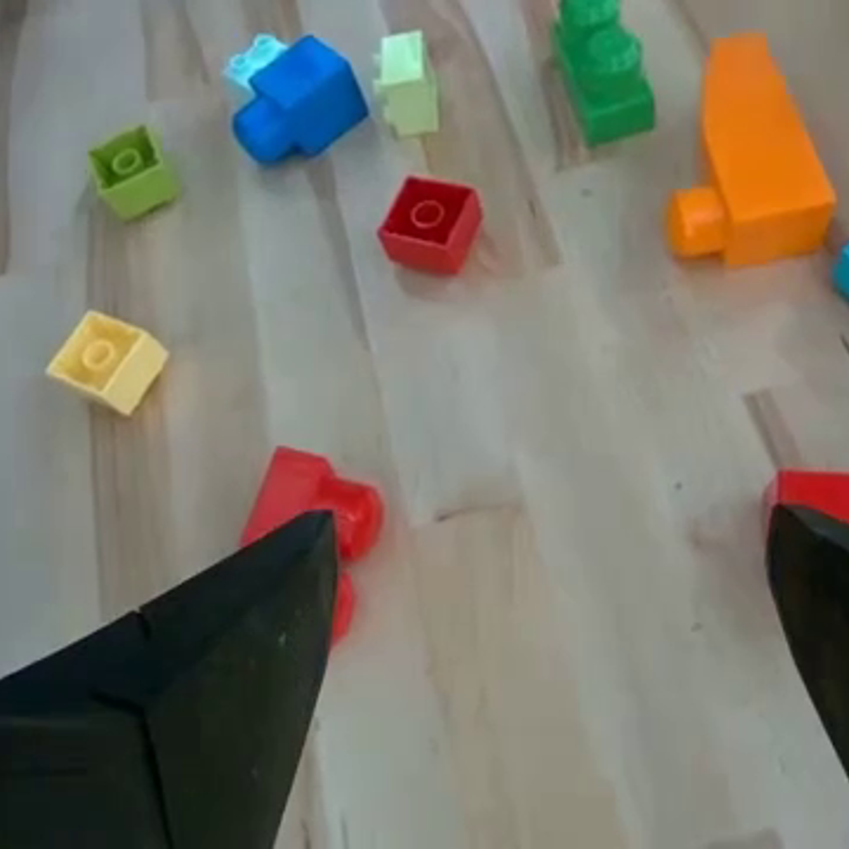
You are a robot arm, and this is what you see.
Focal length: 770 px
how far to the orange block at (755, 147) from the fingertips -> 237 mm
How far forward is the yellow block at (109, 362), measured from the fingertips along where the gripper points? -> 200 mm
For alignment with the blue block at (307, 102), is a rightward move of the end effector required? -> no
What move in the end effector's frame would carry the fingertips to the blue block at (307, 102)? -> left 97 mm, then up 69 mm, then forward 278 mm
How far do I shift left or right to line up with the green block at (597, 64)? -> right 30 mm
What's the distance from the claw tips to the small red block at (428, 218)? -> 240 mm
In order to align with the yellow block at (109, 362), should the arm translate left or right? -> left
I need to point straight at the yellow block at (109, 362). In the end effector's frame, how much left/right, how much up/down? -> left 167 mm, then down 30 mm
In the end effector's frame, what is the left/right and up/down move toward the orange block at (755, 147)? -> right 87 mm, then up 51 mm
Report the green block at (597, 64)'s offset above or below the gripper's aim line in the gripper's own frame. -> up 82 mm
